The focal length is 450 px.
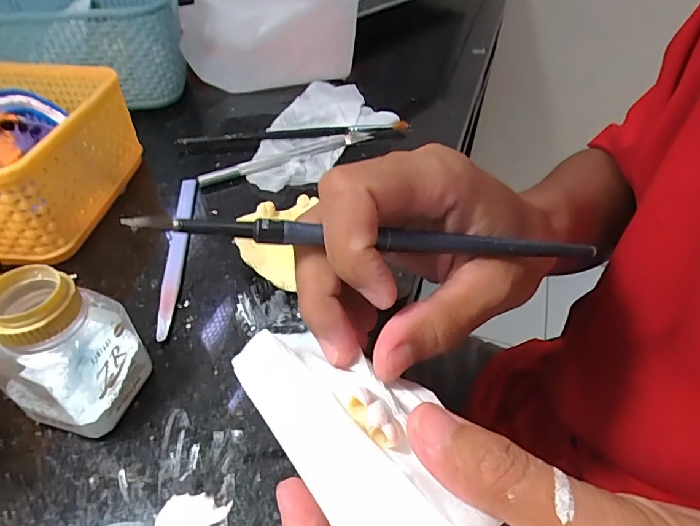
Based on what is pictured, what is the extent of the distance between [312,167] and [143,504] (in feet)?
0.781

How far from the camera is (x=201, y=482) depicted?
0.588ft

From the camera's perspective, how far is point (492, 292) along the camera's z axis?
166 mm

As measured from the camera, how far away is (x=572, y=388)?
11.90 inches

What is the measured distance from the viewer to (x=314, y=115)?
0.389 meters

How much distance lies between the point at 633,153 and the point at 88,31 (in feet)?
1.296

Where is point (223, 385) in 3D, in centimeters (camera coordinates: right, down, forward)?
(-5.9, 5.7, 21.0)

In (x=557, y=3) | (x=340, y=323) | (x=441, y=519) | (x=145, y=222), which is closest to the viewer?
(x=441, y=519)

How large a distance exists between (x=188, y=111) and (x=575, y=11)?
0.782m

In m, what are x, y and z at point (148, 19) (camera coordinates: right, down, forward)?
(-0.152, -0.184, 0.341)

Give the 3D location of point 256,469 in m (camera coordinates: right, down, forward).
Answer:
(-0.038, 0.084, 0.184)

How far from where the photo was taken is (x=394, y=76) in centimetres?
70.9

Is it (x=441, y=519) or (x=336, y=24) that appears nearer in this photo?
(x=441, y=519)

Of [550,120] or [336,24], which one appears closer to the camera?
[336,24]

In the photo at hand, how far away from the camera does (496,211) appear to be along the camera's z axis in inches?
6.76

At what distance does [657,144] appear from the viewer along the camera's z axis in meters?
0.275

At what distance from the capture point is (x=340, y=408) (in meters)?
0.141

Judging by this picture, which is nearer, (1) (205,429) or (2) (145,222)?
(1) (205,429)

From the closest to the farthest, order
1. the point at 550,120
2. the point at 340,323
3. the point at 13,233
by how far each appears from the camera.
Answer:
1. the point at 340,323
2. the point at 13,233
3. the point at 550,120

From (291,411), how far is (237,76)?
37.1cm

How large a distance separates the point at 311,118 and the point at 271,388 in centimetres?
29.1

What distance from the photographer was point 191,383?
0.210m

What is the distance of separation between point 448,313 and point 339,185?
59 mm
